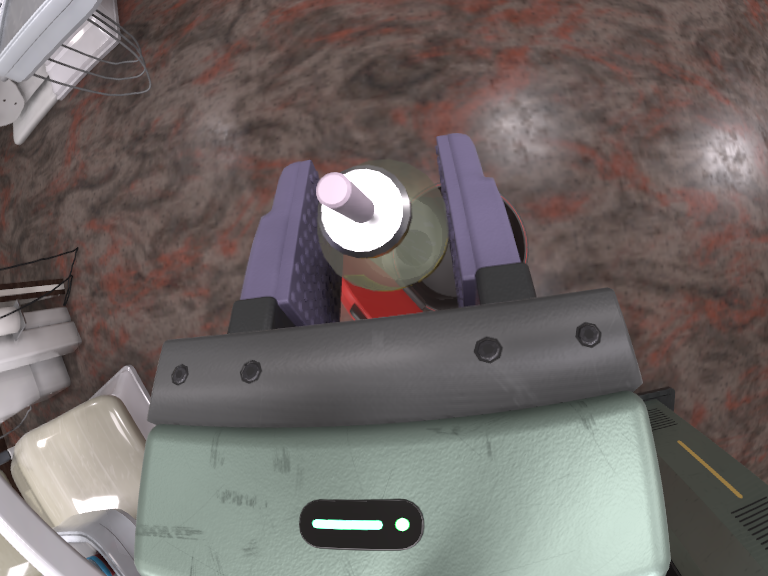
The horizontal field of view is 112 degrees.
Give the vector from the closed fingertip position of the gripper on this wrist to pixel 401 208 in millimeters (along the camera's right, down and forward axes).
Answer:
(3, 15, -45)

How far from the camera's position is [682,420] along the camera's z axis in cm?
58.8

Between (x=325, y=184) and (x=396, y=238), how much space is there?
2.6 cm

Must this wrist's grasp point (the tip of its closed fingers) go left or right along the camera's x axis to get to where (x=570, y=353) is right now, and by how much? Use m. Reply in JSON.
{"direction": "right", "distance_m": 0.030}

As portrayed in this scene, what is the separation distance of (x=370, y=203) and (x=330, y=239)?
13mm

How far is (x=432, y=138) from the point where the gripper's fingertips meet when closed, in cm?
96.4

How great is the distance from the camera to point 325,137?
1.052 meters

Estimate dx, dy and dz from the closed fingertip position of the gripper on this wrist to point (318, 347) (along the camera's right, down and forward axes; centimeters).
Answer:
(-1.2, 4.3, -5.8)

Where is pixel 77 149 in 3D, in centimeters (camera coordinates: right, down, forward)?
(-128.6, -58.1, 122.0)

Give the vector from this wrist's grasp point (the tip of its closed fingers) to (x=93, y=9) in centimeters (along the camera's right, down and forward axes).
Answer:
(-57.3, -51.6, 35.2)

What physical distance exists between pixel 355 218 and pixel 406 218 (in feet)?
0.042

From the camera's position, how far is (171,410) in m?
0.068

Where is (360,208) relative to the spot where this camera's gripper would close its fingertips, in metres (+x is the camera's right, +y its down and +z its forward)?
(-0.005, 0.018, -0.056)

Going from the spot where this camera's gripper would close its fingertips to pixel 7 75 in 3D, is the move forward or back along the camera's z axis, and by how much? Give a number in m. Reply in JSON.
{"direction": "forward", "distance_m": 0.347}

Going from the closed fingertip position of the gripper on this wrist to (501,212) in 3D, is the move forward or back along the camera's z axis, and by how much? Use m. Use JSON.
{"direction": "back", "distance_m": 0.041}

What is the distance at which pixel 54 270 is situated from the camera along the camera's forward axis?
1.284 meters

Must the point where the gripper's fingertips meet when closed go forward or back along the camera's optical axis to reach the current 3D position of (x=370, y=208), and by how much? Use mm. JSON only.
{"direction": "back", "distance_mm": 49}

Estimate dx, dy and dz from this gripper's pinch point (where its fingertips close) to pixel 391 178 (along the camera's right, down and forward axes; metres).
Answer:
(0.001, 0.009, -0.045)

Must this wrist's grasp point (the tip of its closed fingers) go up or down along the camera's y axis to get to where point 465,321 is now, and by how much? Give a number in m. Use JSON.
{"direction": "down", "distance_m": 0.038}

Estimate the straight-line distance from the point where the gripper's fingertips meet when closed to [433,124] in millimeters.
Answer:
977
